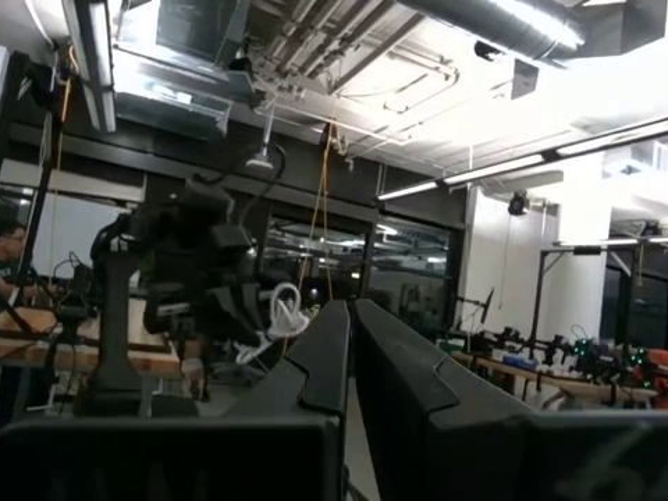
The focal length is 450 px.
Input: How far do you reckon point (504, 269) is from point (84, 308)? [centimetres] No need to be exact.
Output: ~461 centimetres
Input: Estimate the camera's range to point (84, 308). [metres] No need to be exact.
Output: The camera is 1.64 metres from point (84, 308).
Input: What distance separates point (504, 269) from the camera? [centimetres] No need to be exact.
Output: Roughly 524 centimetres.
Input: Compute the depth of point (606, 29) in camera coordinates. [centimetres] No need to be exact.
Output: Roughly 239 centimetres.
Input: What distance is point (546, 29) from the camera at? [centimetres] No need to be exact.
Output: Roughly 230 centimetres from the viewpoint.
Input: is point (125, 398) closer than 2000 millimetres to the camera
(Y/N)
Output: Y
